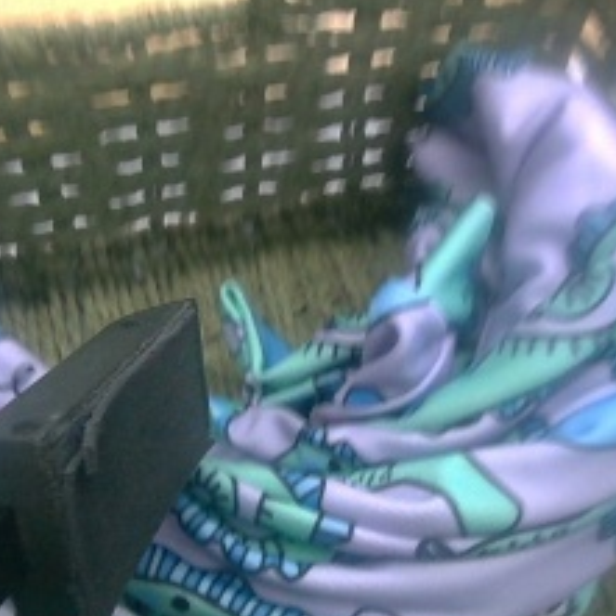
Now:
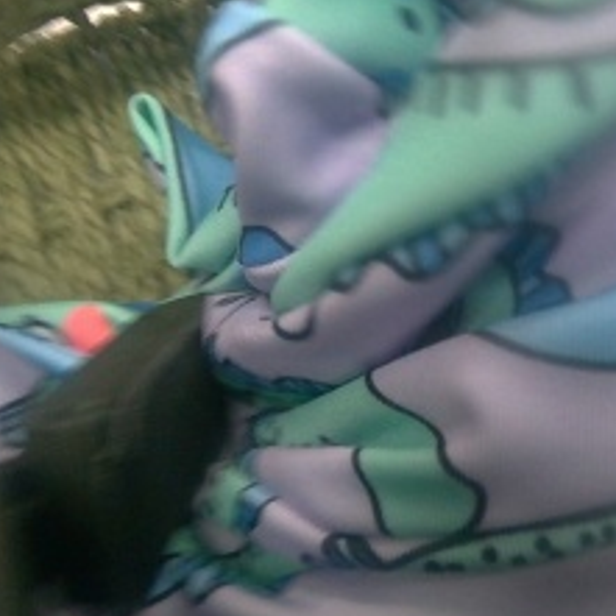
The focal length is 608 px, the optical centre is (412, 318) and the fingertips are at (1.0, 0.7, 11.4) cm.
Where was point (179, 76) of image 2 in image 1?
[220, 267]
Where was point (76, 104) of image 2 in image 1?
[145, 277]
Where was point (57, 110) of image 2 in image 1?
[129, 280]
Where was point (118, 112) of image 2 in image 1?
[173, 287]
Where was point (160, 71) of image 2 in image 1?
[207, 261]
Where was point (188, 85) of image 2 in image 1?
[225, 272]
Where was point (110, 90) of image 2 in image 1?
[170, 270]
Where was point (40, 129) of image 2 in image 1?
[116, 292]
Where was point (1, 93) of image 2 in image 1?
[90, 264]
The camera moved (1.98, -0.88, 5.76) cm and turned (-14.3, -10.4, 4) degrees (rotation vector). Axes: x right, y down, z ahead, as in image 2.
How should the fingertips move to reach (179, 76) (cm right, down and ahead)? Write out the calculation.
Match in image 1: (220, 267)
Lens distortion: small
Without the rotation = (220, 267) rotated by (14.3, 10.4, -4) degrees = (321, 123)
Disparity in x = 321 − 179 = 142 px
Pixels from centre = 321 − 412 = -91 px
Depth = (focal length × move right − pixels from centre × move ahead) ÷ disparity = (608 × 1.98 − (-91) × 5.76) ÷ 142 = (1203.84 − (-524.16)) ÷ 142 = 1728 ÷ 142 = 12.2 cm
Right of the camera = (x − centre x) × depth ÷ focal length = (179 − 412) × 12.2 ÷ 608 = -4.7 cm
Down from the camera = (y − centre y) × depth ÷ focal length = (76 − 318) × 12.2 ÷ 608 = -4.9 cm
Offset = (right, down, depth) − fingertips = (-4.7, -4.9, 12.2) − (1.0, 0.7, 11.4) = (-5.7, -5.6, 0.8) cm
Between the fingers? no
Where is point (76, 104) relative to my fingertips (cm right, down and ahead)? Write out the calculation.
Match in image 1: (145, 277)
Lens distortion: small
Without the rotation = (145, 277) rotated by (14.3, 10.4, -4) degrees = (253, 141)
Disparity in x = 253 − 76 = 177 px
Pixels from centre = 253 − 412 = -159 px
Depth = (focal length × move right − pixels from centre × move ahead) ÷ disparity = (608 × 1.98 − (-159) × 5.76) ÷ 177 = (1203.84 − (-915.84)) ÷ 177 = 2119.68 ÷ 177 = 12.0 cm
Right of the camera = (x − centre x) × depth ÷ focal length = (76 − 412) × 12.0 ÷ 608 = -6.6 cm
Down from the camera = (y − centre y) × depth ÷ focal length = (104 − 318) × 12.0 ÷ 608 = -4.2 cm
Offset = (right, down, depth) − fingertips = (-6.6, -4.2, 12.0) − (1.0, 0.7, 11.4) = (-7.6, -4.9, 0.6) cm
Between the fingers? no
